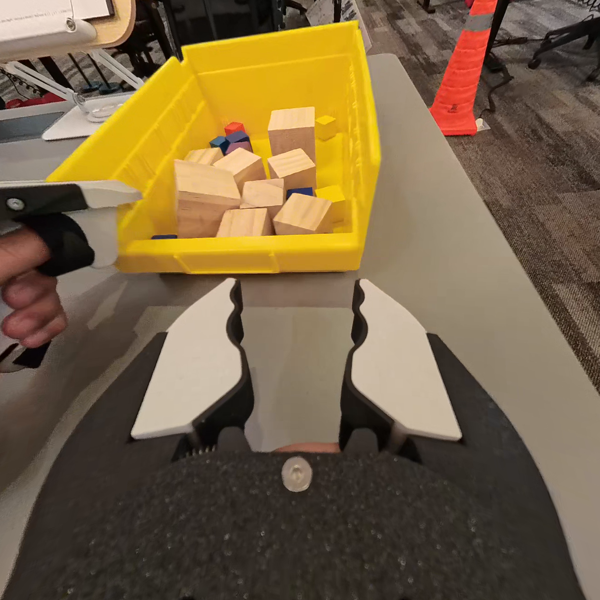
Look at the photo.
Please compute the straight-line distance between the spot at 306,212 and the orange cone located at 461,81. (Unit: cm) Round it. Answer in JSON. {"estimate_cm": 179}
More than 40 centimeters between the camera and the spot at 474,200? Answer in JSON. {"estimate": false}
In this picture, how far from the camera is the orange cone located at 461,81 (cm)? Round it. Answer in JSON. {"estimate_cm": 134}
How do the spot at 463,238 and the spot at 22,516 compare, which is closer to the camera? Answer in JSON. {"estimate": "spot at 22,516"}
